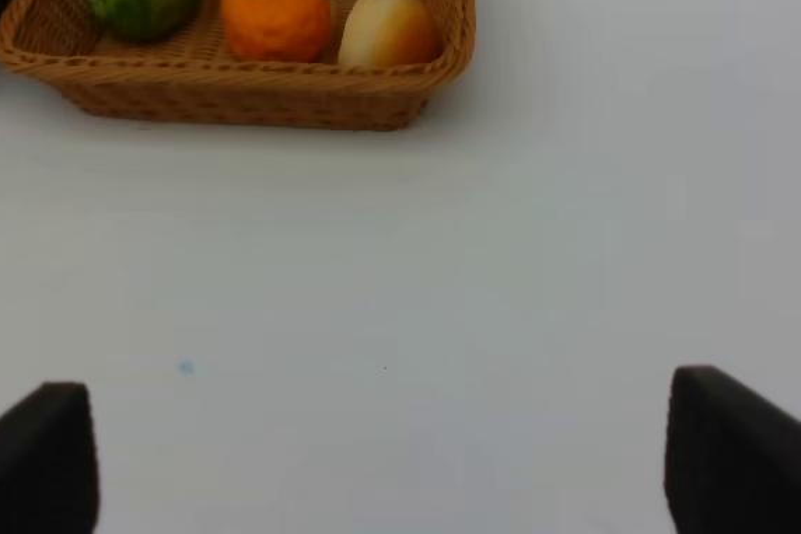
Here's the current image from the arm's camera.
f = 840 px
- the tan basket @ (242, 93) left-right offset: Left 6.9 cm.
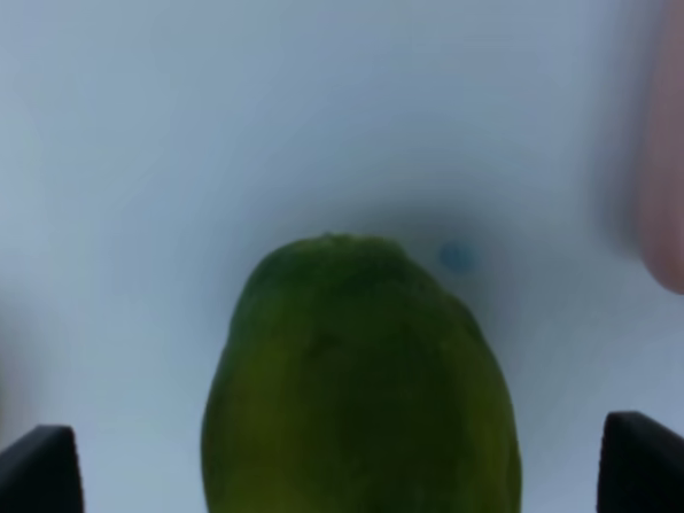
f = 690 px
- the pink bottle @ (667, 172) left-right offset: Right 7.1 cm.
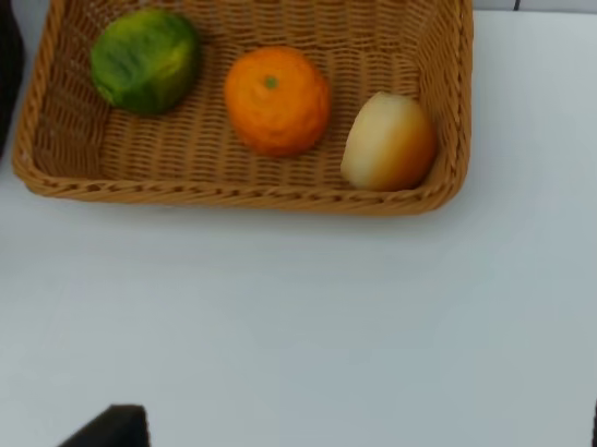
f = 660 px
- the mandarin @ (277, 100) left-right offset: Left 5.0 cm.
